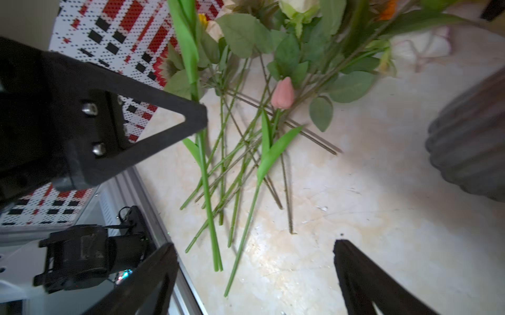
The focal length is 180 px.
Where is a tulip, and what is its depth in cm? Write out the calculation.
Pixel: (283, 97)
Endpoints: (274, 90), (294, 95)
Size in pixels = √((294 - 274)² + (95 - 90)²) = 21 px
Physical size ≈ 3.1 cm
Depth = focal length × physical size / size in pixels = 180 × 3.1 / 21 = 26.6 cm
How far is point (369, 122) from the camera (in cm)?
24.7
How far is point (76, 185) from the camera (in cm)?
10.0
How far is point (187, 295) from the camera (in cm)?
31.3
